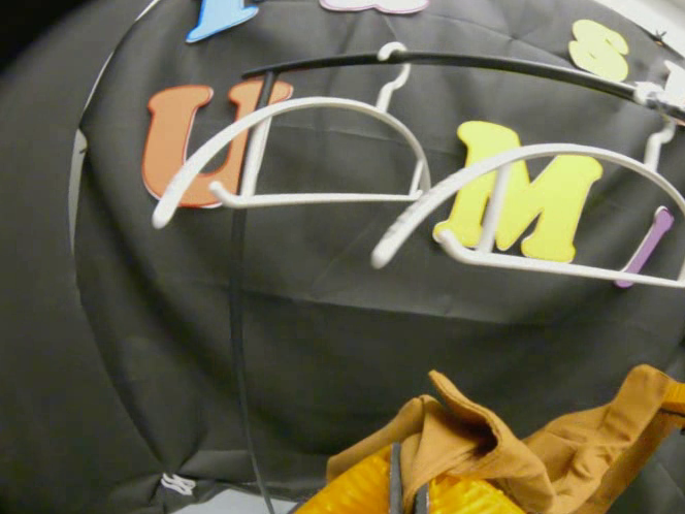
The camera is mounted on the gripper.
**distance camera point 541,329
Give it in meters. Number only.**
0.622

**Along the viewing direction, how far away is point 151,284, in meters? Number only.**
0.632

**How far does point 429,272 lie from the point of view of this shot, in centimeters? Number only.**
60.2

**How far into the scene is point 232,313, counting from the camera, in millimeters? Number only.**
433

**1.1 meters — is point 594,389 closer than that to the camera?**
Yes.

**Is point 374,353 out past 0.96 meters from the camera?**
No.

